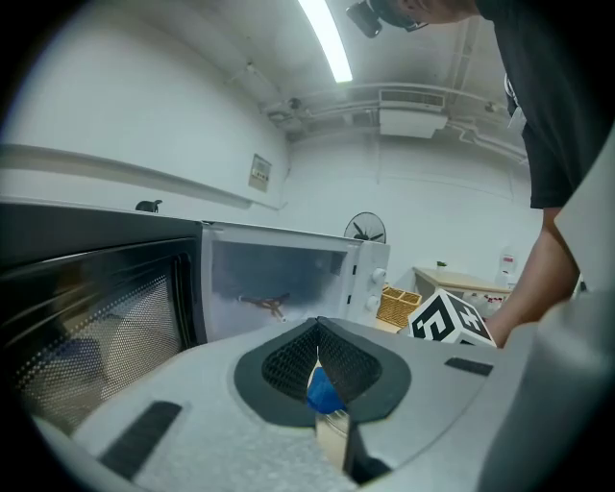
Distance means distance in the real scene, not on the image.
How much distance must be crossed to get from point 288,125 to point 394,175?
84.88 inches

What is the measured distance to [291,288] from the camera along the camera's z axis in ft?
1.605

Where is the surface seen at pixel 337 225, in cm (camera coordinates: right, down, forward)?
(42.6, -36.4, 241.6)

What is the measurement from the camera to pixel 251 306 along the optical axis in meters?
0.376

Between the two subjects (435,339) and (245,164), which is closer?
(435,339)

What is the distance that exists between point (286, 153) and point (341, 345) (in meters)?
3.355

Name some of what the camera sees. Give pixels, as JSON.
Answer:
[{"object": "cloth", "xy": [321, 392]}]

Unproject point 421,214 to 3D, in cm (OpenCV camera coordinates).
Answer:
(165.8, -49.1, 189.1)

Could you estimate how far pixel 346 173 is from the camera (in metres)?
2.350

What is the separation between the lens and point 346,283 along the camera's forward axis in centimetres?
34.9

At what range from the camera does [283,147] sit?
8.493ft

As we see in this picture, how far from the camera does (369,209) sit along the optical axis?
221.0 centimetres

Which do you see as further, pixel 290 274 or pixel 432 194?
pixel 432 194

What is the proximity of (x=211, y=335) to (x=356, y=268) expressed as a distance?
0.346m

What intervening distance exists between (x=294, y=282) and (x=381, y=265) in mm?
286

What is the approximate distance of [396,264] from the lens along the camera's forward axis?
2049 mm

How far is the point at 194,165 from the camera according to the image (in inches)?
49.96

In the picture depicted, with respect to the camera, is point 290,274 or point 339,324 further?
point 290,274
